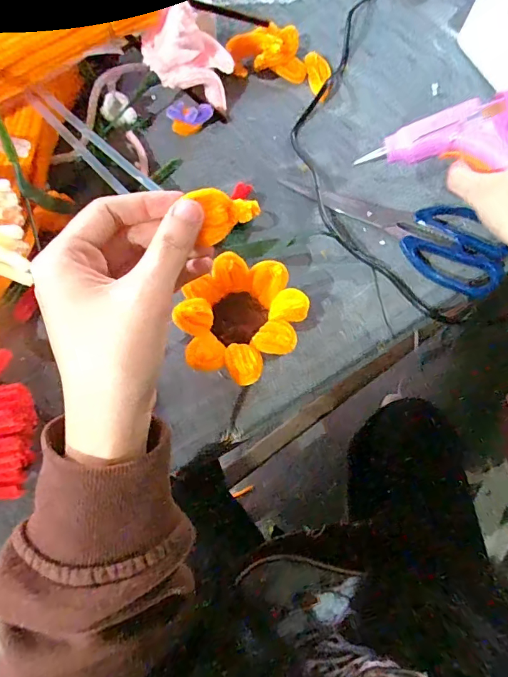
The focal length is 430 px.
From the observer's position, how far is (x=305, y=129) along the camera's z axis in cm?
38.9

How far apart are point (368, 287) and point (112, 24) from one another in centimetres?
26.8

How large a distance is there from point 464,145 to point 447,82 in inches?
4.73

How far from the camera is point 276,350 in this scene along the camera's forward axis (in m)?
0.277

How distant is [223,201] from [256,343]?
95 mm

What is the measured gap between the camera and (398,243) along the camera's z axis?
33.6 centimetres

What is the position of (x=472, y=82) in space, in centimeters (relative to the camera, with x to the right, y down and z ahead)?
(19.7, -23.1, 38.9)

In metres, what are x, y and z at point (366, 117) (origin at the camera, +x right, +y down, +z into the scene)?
(0.103, -0.202, 0.393)

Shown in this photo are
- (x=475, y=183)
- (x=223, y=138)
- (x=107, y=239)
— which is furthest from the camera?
(x=223, y=138)

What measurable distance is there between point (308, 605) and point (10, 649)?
0.729ft

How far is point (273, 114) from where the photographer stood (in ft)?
1.298

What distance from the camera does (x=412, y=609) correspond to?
1.772 feet

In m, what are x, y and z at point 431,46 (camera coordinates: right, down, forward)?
(0.171, -0.280, 0.413)

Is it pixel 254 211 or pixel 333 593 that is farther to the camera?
pixel 333 593

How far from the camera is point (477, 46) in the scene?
0.389m

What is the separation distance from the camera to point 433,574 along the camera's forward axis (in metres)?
0.548

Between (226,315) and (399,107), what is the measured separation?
26.3cm

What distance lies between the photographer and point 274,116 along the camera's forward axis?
394 mm

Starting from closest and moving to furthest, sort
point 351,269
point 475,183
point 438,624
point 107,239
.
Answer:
1. point 107,239
2. point 475,183
3. point 351,269
4. point 438,624

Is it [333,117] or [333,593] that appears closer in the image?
[333,593]

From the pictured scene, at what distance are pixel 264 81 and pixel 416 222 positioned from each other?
20.8cm

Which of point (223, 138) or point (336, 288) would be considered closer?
point (336, 288)

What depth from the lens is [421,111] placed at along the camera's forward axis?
38.7 cm
